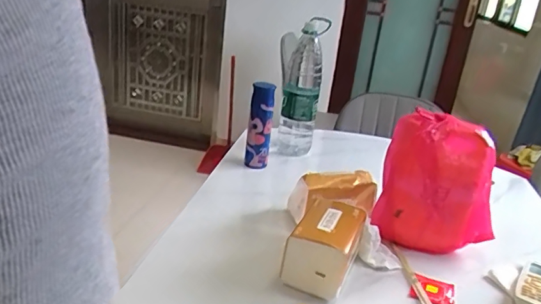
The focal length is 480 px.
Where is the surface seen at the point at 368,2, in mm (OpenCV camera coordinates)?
(462, -710, 2257)

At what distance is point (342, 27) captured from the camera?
234.1 centimetres

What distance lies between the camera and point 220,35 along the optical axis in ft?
8.964

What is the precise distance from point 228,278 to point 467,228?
16.98 inches

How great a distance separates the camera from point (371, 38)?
233.8cm

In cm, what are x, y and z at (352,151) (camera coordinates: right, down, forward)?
(24.7, -0.3, 144.0)

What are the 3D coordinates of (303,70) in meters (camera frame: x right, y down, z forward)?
(0.075, -0.185, 1.081)

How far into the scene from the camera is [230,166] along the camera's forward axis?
1.149 m

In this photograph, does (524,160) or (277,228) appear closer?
(277,228)

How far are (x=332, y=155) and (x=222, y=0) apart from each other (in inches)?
58.37

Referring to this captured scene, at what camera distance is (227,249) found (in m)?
0.822

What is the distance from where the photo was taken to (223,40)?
2.718m

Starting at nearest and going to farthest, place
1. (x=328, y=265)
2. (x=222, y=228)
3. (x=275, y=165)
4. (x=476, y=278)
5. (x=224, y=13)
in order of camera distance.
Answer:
(x=328, y=265), (x=476, y=278), (x=222, y=228), (x=275, y=165), (x=224, y=13)

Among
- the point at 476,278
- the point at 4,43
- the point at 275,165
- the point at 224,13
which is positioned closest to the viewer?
the point at 4,43

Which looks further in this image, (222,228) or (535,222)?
(535,222)

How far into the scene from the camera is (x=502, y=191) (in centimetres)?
114.2

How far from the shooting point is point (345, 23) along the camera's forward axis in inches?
91.42

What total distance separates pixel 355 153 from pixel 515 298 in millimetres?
746

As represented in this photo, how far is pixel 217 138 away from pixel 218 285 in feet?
7.587

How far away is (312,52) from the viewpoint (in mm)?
1084

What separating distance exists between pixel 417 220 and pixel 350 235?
0.742ft

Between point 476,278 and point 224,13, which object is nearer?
point 476,278

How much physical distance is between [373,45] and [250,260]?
70.39 inches
